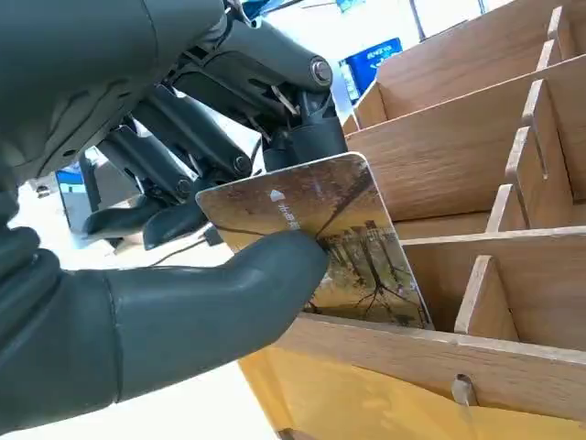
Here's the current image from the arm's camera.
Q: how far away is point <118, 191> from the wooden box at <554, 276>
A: roughly 119.1 centimeters
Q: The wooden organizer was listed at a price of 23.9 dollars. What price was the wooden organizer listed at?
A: It was listed at 23.9 dollars.
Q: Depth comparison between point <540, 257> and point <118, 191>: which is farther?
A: point <118, 191>
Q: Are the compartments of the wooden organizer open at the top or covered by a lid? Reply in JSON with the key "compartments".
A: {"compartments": "open"}
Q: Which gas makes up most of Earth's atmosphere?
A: Nitrogen
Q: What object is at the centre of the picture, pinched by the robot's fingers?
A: It is a card with a picture of trees on it.
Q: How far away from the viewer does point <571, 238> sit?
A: roughly 8.7 centimeters
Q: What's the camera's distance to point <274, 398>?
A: roughly 15.3 centimeters
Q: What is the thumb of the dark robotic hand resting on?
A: The thumb is resting on the front of the card.
